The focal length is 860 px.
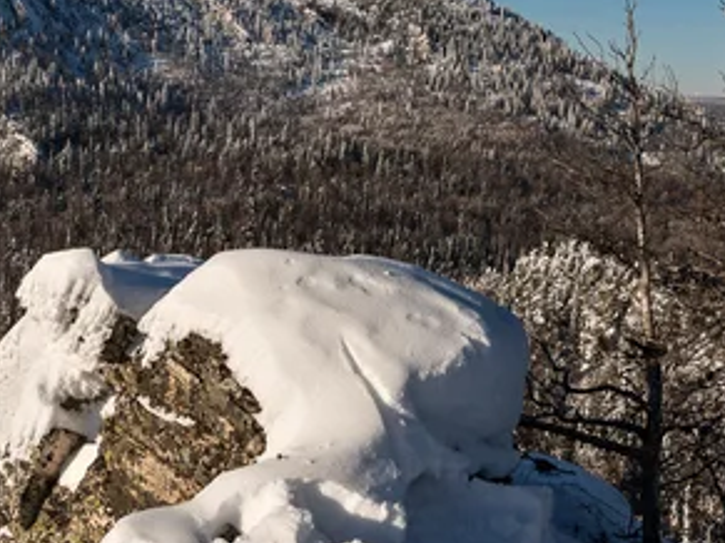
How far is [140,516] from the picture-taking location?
8120 mm

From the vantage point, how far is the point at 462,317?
1051 centimetres

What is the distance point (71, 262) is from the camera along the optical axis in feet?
45.4

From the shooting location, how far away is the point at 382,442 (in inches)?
352

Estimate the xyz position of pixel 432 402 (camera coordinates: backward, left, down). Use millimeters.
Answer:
(-9698, -798, 1502)

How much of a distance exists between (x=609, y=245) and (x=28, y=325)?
9863 mm

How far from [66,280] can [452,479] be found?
24.5ft

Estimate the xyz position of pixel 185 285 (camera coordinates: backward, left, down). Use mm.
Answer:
(-11494, 2350, 197)

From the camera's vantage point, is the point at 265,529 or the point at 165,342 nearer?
the point at 265,529

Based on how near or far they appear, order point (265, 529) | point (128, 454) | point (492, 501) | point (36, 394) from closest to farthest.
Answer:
point (265, 529) < point (492, 501) < point (128, 454) < point (36, 394)

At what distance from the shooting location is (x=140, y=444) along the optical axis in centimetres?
1104

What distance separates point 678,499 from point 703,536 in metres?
2.80

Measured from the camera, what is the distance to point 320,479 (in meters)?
8.44

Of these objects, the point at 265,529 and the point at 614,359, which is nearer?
the point at 265,529

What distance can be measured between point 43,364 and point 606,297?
30.0 ft

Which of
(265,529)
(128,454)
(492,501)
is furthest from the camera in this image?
(128,454)

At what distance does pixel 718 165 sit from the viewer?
40.4ft

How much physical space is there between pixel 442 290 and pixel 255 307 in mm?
2477

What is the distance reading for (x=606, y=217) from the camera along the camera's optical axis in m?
13.0

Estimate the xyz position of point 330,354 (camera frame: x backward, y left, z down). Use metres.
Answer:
(-9.86, 0.37, 0.97)

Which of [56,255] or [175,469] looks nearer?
[175,469]

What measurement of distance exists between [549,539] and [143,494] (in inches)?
198

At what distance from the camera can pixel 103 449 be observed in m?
11.6
